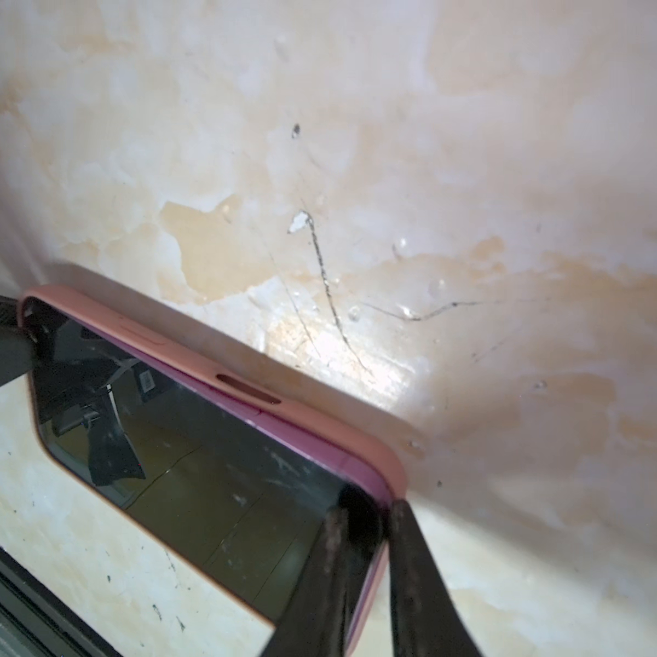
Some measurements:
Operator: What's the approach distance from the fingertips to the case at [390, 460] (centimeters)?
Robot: 1.3 cm
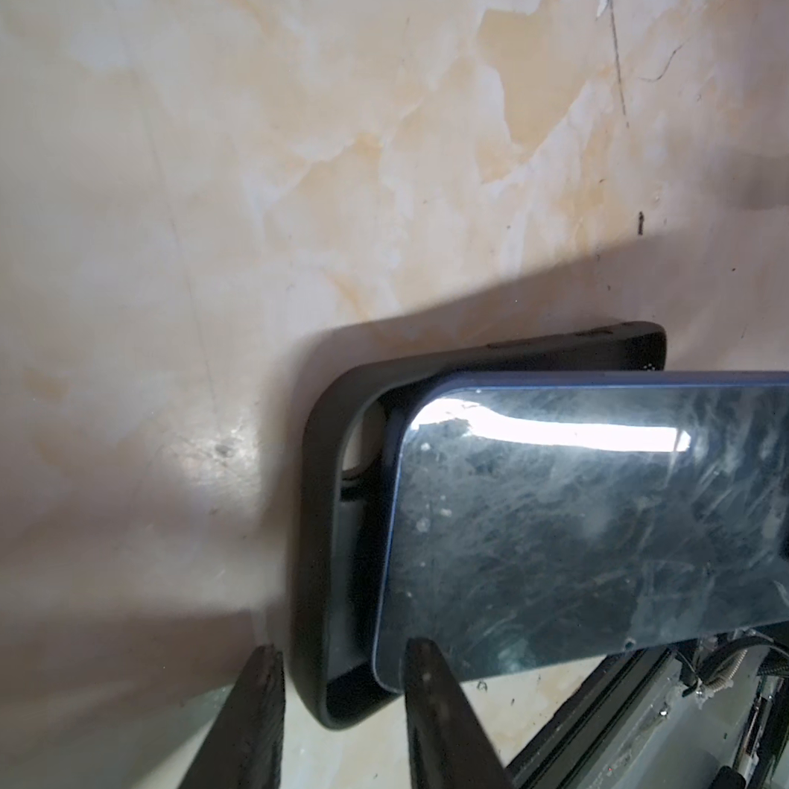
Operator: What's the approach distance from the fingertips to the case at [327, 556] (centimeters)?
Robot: 0.9 cm
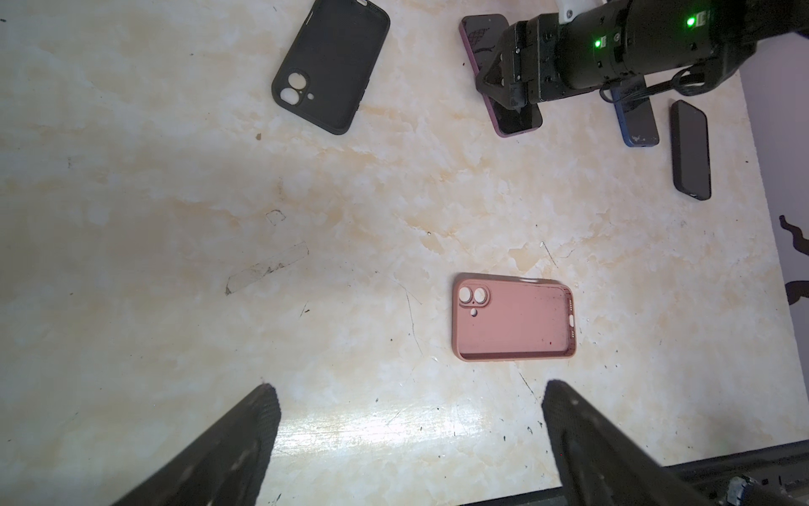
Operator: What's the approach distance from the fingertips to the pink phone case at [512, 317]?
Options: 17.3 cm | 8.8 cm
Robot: 17.3 cm
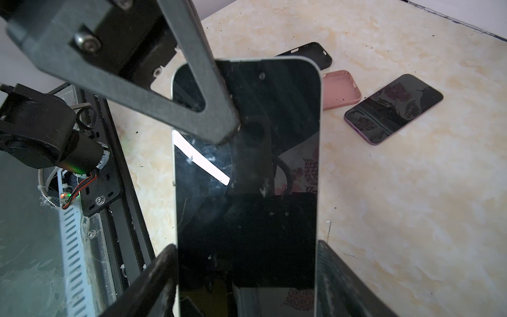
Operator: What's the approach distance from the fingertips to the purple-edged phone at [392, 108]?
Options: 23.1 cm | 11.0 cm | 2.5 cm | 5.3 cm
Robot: 23.1 cm
